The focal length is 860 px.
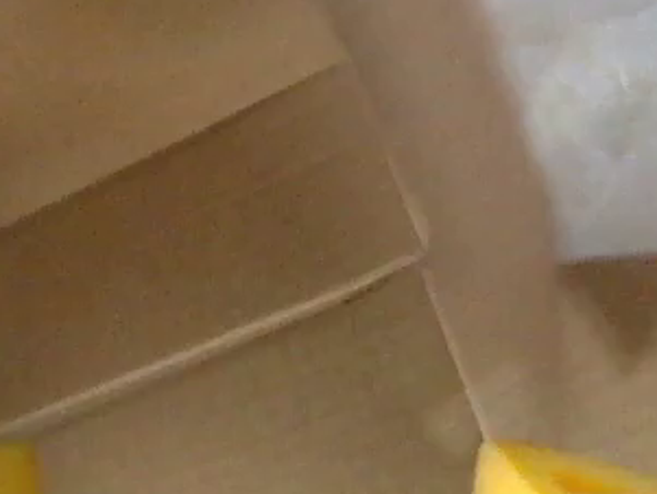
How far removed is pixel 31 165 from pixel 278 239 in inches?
2.31

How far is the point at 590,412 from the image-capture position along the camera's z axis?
0.505ft

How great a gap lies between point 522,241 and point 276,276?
1.97 inches

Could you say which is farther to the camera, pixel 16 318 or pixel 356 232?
pixel 16 318

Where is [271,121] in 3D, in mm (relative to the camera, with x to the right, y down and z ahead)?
(-13, -28, 190)

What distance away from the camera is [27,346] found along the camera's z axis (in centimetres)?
19.6

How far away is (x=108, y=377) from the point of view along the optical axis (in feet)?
0.614

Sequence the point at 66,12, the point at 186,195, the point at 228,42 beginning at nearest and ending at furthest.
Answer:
the point at 66,12, the point at 228,42, the point at 186,195

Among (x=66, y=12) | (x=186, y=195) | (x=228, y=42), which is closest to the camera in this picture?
(x=66, y=12)

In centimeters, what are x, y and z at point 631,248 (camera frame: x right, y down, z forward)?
(5.4, 0.0, 15.9)

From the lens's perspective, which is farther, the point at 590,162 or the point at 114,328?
the point at 114,328

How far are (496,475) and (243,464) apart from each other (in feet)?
0.291

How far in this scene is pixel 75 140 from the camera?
7.29 inches

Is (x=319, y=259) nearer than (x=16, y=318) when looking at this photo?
Yes

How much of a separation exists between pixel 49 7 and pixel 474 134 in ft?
0.281

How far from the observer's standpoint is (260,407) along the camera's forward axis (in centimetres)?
17.4

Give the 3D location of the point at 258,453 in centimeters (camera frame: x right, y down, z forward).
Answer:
(-1.4, 4.0, 17.2)

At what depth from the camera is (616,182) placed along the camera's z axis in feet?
0.532

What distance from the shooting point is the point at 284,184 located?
7.27 inches

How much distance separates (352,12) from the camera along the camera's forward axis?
0.190 metres

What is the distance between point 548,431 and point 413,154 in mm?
59

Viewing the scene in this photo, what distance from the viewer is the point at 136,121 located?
0.185 m
